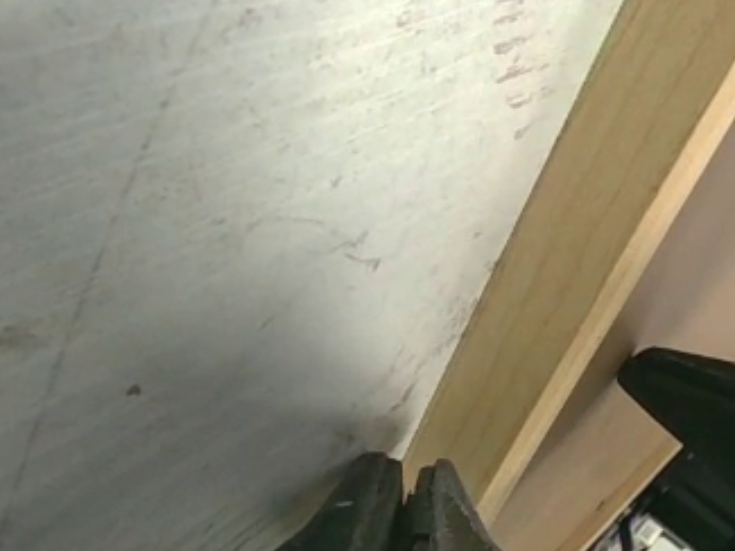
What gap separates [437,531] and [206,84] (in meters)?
0.058

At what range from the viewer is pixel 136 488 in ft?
0.320

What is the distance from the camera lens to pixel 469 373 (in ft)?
0.499

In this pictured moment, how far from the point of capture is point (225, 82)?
0.071 metres

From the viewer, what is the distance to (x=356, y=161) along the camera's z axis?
3.61 inches

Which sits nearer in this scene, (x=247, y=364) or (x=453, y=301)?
(x=247, y=364)

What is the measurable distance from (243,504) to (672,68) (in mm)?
75

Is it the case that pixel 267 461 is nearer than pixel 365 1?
No

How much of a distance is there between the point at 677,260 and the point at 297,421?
0.385ft

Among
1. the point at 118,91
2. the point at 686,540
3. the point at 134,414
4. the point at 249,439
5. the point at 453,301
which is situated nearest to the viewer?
the point at 118,91

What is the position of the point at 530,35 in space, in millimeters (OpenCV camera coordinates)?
(17, -25, 103)

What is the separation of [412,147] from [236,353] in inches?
1.05

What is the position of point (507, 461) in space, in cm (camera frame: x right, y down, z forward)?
(2.3, 3.0, 15.6)

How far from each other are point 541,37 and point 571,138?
25 millimetres

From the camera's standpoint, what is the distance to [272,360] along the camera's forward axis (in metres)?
0.104

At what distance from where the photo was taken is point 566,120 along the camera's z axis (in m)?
0.128

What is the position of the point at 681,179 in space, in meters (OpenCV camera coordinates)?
(0.042, -0.013, 0.128)

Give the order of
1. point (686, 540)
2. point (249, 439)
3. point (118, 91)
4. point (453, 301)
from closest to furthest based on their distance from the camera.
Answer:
point (118, 91) → point (249, 439) → point (453, 301) → point (686, 540)

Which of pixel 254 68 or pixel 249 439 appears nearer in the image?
pixel 254 68

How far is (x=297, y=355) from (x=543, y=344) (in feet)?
0.160

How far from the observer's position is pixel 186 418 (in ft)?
0.317

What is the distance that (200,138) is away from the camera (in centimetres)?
7.2

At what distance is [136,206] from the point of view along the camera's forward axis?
0.235 feet
